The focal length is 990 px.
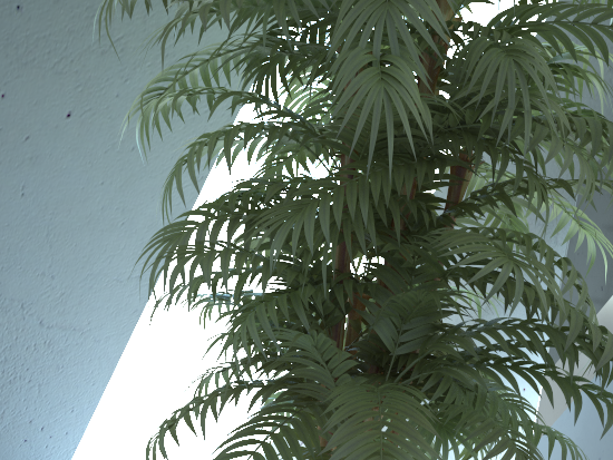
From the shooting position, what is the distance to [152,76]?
234 centimetres

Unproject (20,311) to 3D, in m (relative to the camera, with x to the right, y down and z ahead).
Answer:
(-0.79, 0.22, 2.68)

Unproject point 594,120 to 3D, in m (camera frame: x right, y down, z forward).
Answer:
(0.40, -0.15, 1.42)

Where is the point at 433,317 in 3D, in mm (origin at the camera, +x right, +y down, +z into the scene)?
(196, 137, 1556)

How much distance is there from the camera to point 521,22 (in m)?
1.64

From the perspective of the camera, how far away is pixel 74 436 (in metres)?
3.06

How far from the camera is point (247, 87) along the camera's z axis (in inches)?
95.9

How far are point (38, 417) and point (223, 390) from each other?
149cm

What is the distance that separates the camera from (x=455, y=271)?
1.56 m

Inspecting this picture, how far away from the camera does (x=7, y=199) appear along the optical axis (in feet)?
7.98

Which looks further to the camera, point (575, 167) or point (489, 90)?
point (575, 167)

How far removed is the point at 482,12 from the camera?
9.21ft

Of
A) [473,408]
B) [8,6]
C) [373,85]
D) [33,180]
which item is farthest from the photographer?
[33,180]

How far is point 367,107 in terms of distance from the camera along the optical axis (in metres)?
1.24

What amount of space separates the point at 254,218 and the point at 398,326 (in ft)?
0.92

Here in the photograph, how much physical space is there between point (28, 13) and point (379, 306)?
1077mm

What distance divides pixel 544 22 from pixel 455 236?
20.3 inches

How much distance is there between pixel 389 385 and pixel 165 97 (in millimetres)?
631

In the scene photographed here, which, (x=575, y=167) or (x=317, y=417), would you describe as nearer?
(x=317, y=417)

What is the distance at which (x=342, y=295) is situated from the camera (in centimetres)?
151

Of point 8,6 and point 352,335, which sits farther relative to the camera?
point 8,6

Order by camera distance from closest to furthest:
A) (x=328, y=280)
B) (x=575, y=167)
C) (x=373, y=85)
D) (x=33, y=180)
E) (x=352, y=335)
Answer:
(x=373, y=85) → (x=328, y=280) → (x=352, y=335) → (x=33, y=180) → (x=575, y=167)

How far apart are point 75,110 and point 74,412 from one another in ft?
3.58
